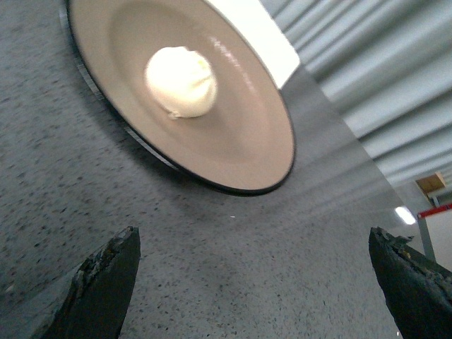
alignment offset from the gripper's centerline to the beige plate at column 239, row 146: 0.3 centimetres right / 3.8 centimetres down
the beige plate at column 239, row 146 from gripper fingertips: 16.4 centimetres
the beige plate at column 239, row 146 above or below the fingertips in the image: above
